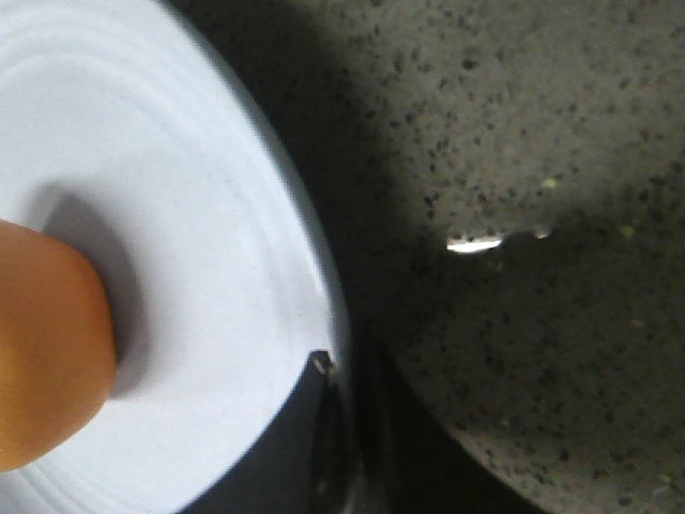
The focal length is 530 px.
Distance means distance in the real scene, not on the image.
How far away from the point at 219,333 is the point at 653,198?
0.377ft

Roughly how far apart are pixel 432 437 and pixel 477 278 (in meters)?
0.05

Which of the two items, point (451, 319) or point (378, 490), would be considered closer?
point (378, 490)

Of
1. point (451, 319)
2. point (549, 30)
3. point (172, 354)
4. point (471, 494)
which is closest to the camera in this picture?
point (471, 494)

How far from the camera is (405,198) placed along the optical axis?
0.12m

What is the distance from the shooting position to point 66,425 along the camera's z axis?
5.84 inches

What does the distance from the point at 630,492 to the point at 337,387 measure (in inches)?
2.65

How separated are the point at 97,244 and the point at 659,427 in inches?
6.35

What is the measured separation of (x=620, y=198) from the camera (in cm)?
10.0

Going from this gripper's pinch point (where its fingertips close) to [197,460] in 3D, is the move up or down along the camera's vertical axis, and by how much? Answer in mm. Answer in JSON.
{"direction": "down", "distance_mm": 38}

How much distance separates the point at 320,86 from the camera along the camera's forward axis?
0.13 m

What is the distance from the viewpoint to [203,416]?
0.17 metres

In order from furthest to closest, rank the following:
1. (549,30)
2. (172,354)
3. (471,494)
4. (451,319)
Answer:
(172,354) > (451,319) > (549,30) > (471,494)

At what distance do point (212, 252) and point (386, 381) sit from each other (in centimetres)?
7.5

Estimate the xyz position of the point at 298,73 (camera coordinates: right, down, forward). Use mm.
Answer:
(-10, -42, 129)

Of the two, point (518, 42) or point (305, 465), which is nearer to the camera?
point (305, 465)

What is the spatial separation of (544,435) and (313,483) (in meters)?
0.07

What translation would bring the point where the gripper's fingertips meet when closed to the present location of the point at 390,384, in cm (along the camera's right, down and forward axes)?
(0.6, -0.7, -2.2)

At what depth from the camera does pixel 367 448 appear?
9.7cm

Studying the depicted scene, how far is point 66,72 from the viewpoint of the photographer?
0.534 ft

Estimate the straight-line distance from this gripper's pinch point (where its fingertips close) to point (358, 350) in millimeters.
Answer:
9

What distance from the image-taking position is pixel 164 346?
0.17 m

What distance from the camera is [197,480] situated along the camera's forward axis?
17.3 cm

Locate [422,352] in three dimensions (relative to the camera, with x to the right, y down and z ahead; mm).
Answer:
(20, 26, 128)

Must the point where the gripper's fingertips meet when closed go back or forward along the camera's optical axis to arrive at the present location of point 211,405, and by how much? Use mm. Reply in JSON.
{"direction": "forward", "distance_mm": 47}

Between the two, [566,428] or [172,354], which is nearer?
[566,428]

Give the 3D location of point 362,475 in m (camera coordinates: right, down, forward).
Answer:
(0.005, 0.046, 0.106)
